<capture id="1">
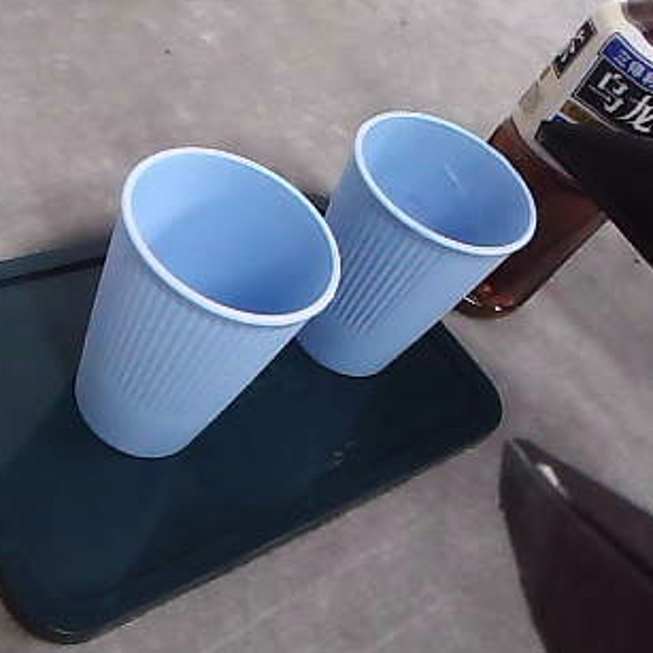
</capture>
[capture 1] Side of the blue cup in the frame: left.
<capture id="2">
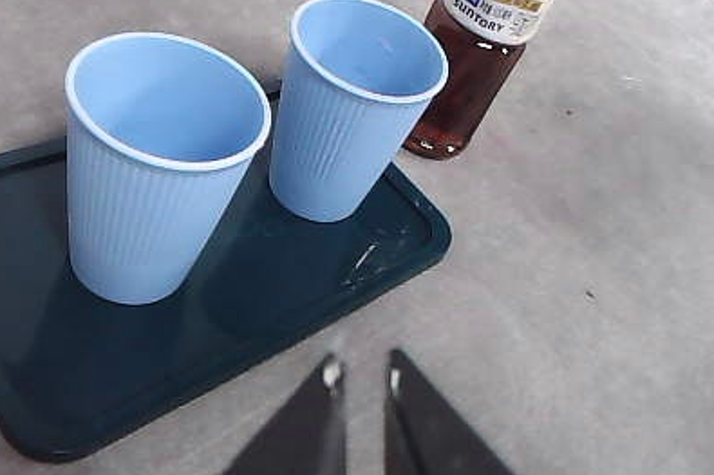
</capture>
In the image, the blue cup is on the left.
